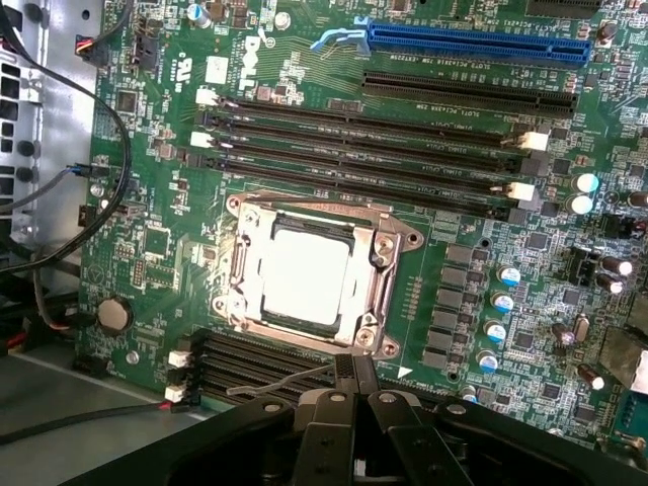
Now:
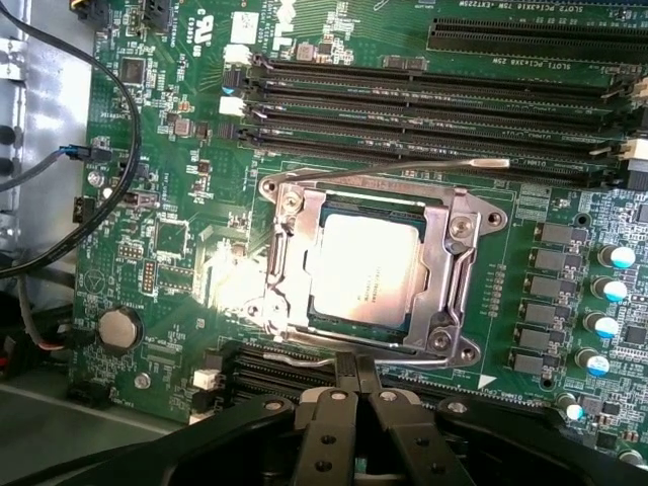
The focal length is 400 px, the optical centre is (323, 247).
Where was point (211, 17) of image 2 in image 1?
[190, 60]
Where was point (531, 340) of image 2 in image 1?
[437, 340]
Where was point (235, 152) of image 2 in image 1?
[208, 173]
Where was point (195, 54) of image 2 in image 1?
[177, 90]
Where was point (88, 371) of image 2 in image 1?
[90, 347]
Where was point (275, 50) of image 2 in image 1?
[241, 89]
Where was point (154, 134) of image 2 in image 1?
[143, 155]
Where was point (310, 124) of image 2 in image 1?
[267, 153]
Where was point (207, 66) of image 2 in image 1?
[186, 101]
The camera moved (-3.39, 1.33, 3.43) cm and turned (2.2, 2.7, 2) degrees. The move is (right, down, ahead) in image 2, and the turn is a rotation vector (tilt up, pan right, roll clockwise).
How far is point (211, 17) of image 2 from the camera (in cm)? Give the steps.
Same point in image 1: (190, 60)
Lens distortion: small
Corrected for the turn = (190, 60) rotated by (-2.2, -2.7, -2) degrees = (165, 80)
Parallax in y = 80 - 17 = 63 px
Pixels from centre = 80 - 247 = -167 px
Depth = (focal length * move down - pixels from centre * move ahead) / parallax = (400 * 1.33 - (-167) * 3.43) / 63 = (532 - (-572.81)) / 63 = 1104.81 / 63 = 17.5 cm
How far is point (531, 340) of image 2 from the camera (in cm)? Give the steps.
Same point in image 1: (437, 340)
Lens distortion: small
Corrected for the turn = (437, 340) rotated by (-2.2, -2.7, -2) degrees = (421, 351)
Parallax in x = 421 - 531 = -110 px
Pixels from centre = 421 - 323 = 98 px
Depth = (focal length * move right - pixels from centre * move ahead) / parallax = (400 * (-3.39) - 98 * 3.43) / (-110) = (-1356 - 336.14) / (-110) = -1692.14 / (-110) = 15.4 cm
